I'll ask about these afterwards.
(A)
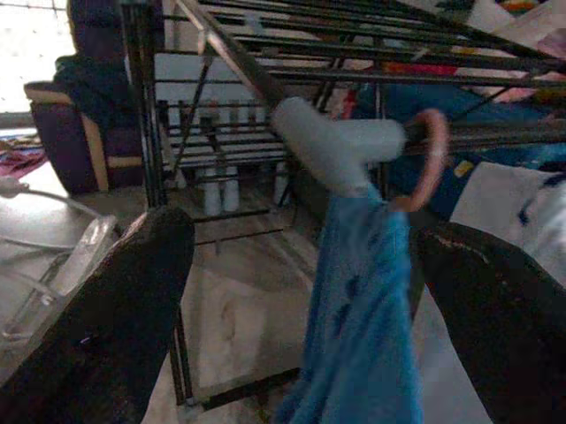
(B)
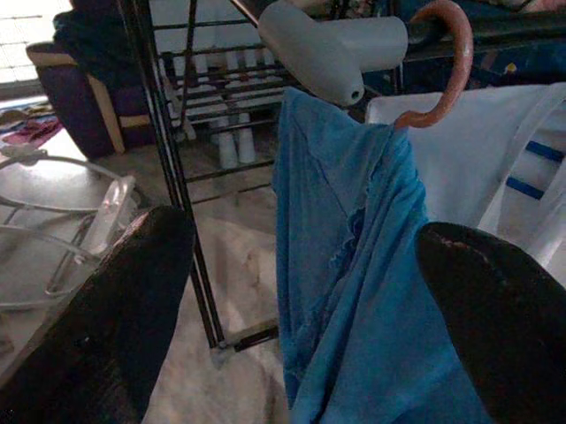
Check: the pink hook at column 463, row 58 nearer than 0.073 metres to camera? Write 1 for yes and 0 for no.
0
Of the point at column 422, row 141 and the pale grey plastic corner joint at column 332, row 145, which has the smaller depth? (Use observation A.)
the pale grey plastic corner joint at column 332, row 145
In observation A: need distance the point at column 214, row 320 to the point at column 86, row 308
approx. 1.059 metres
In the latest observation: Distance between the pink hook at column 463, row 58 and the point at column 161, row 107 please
approx. 0.584 metres
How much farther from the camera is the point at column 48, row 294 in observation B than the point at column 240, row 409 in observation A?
0.148 metres
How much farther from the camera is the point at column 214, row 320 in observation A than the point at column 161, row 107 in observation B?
0.411 metres
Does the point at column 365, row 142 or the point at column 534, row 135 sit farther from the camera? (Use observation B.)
the point at column 534, row 135
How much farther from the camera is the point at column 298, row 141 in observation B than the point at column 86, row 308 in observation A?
0.297 metres
